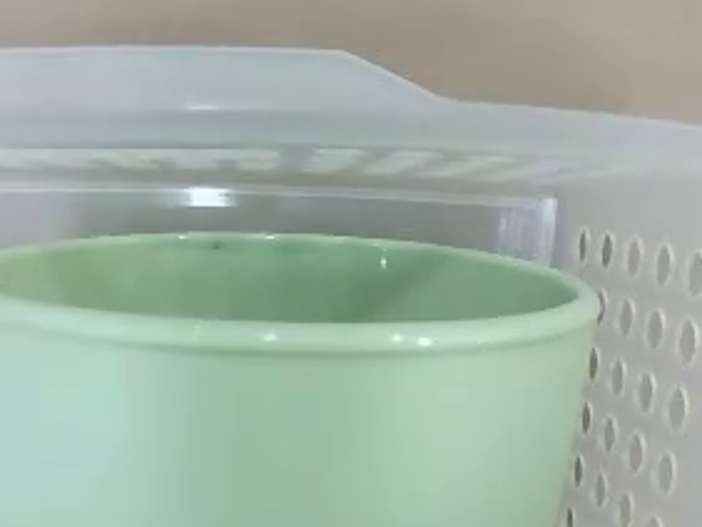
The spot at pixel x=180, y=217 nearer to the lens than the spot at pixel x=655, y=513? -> Nope.
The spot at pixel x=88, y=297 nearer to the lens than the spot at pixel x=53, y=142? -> Yep.
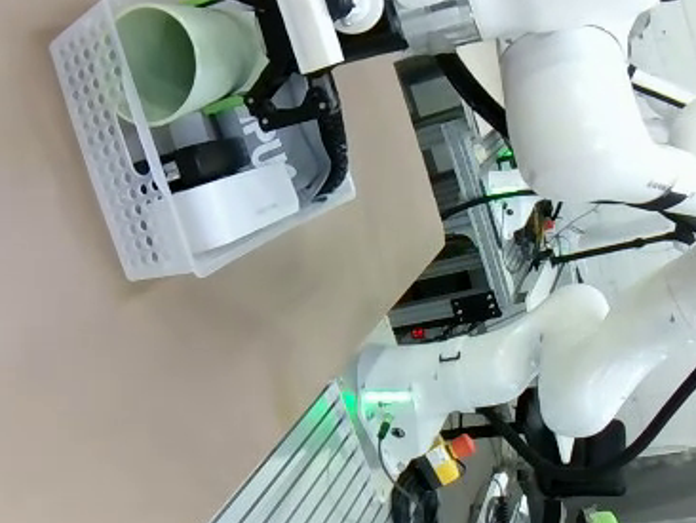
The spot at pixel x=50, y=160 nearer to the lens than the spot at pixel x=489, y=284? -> Yep.
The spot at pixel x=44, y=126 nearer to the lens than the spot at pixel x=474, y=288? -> Yep.
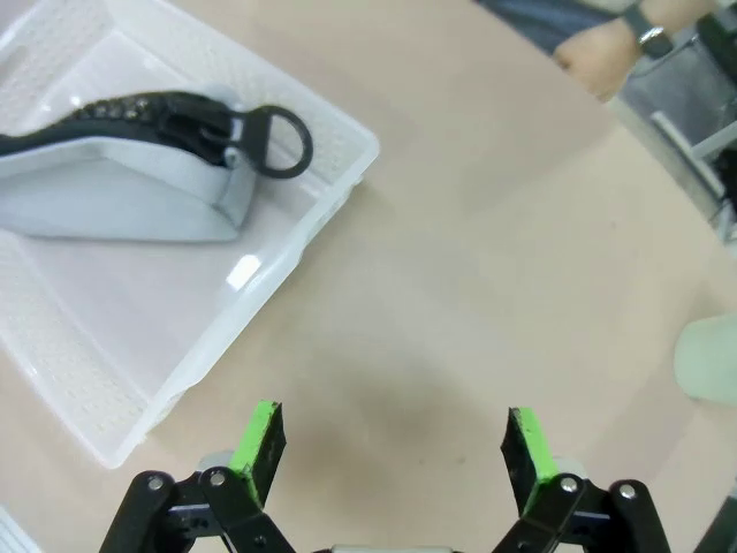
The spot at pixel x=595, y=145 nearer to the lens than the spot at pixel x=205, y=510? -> Nope.
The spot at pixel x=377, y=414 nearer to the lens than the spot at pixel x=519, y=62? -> Yep.
